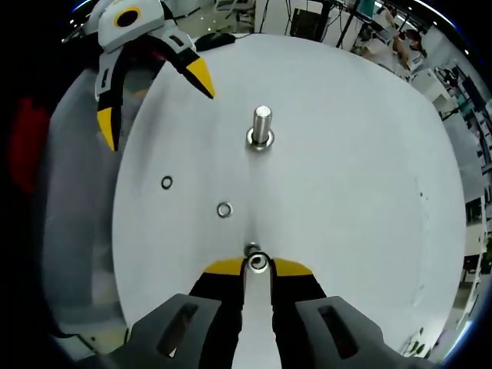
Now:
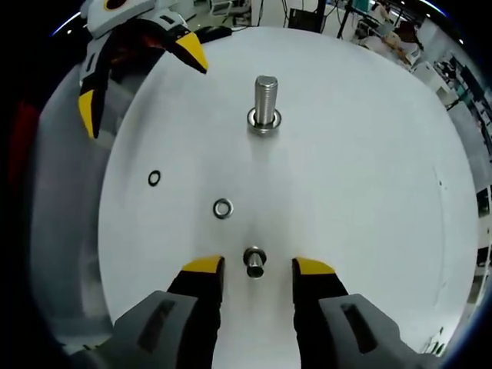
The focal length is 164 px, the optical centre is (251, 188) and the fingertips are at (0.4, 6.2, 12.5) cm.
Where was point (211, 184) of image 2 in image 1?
[215, 190]
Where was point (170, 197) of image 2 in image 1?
[180, 199]
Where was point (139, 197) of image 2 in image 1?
[152, 199]
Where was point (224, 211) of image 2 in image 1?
[226, 212]
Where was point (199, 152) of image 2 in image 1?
[205, 162]
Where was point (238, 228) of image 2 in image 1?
[237, 226]
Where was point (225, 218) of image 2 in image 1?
[226, 218]
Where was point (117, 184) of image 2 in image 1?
[131, 186]
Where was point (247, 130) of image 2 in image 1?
[245, 146]
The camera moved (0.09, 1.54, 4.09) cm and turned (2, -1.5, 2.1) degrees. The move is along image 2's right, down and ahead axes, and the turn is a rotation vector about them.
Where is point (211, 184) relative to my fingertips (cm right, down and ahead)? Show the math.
In image 1: (215, 190)
Lens distortion: small
With the camera's turn undone = (215, 190) rotated by (-2, 1.5, -2.1) degrees = (220, 197)
Shift in y = 197 - 184 = 13 px
Pixels from centre = 197 - 188 = 9 px
Depth = (focal length * move down - pixels from centre * move ahead) / shift = (164 * 1.54 - 9 * 4.09) / 13 = (252.56 - 36.81) / 13 = 215.75 / 13 = 16.6 cm
Right of the camera: about -4.2 cm
Down from the camera: about -0.4 cm
Offset = (right, down, depth) - fingertips = (-4.2, -0.4, 16.6) - (0.4, 6.2, 12.5) = (-4.6, -6.6, 4.1) cm
Between the fingers? no
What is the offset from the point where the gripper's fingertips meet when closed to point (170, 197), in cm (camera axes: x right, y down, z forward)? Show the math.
In image 1: (180, 199)
Lens distortion: too large to triangulate
Depth by eye: about 15.7 cm
Right of the camera: about -8.6 cm
Down from the camera: about 0.9 cm
Offset = (right, down, depth) - fingertips = (-8.6, 0.9, 15.7) - (0.4, 6.2, 12.5) = (-9.0, -5.3, 3.2) cm
Between the fingers? no
